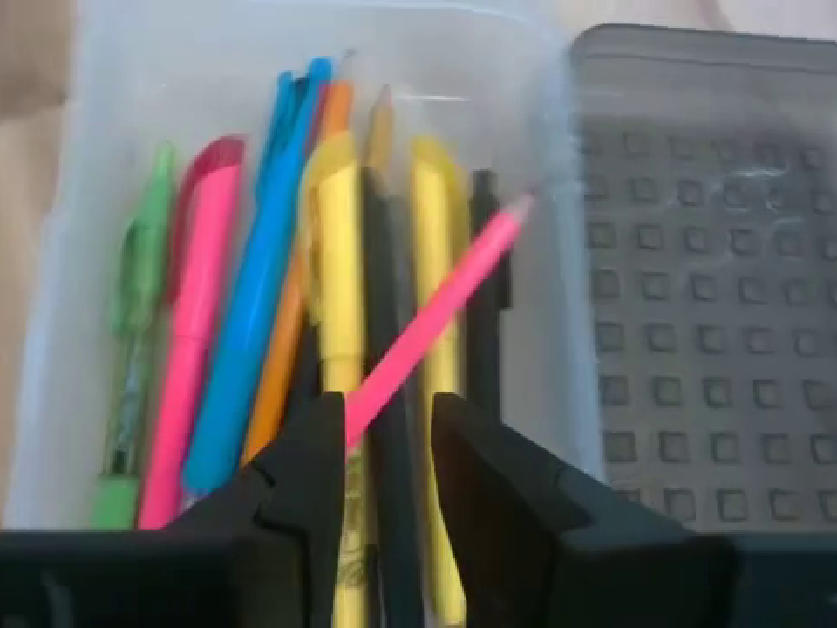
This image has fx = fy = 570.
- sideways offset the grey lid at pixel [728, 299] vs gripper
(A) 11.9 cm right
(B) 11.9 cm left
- A
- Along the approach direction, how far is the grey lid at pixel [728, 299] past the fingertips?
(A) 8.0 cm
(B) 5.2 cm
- A
